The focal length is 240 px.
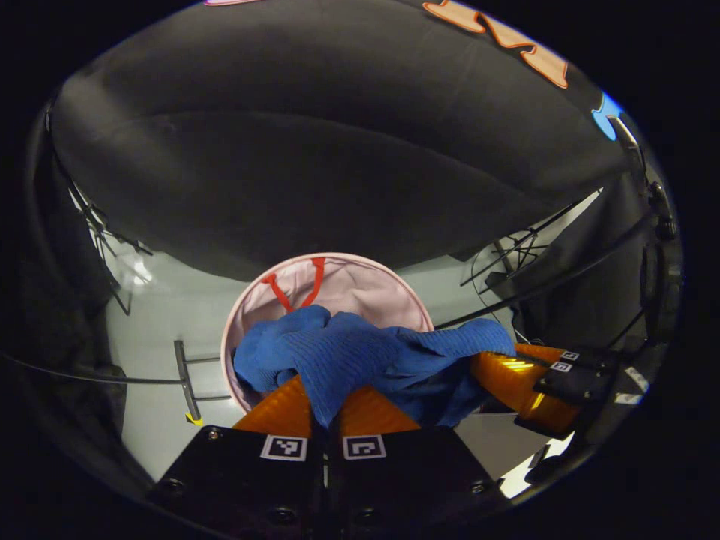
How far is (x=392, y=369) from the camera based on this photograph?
0.489 ft

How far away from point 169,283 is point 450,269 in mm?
1207

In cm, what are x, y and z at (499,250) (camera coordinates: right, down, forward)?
(83.9, -13.1, 125.5)

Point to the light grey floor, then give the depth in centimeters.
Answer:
(161,330), 58.1 centimeters

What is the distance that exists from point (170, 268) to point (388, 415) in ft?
3.051

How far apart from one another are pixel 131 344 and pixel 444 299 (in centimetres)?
126.9

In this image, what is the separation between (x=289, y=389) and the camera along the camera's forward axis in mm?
115

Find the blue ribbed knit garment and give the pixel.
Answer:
(356,356)

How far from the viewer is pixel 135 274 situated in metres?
0.617

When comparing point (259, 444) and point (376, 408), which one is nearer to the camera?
point (259, 444)

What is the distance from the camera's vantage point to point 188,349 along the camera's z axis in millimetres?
593

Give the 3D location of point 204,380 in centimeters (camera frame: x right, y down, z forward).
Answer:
(-48.2, 40.4, 56.8)

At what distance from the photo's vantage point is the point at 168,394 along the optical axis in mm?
494

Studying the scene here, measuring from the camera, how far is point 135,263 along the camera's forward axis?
0.634 metres

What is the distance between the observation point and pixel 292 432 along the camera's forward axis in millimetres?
78

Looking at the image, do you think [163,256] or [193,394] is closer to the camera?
[193,394]

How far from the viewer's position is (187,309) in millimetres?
651

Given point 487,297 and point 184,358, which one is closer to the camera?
point 184,358
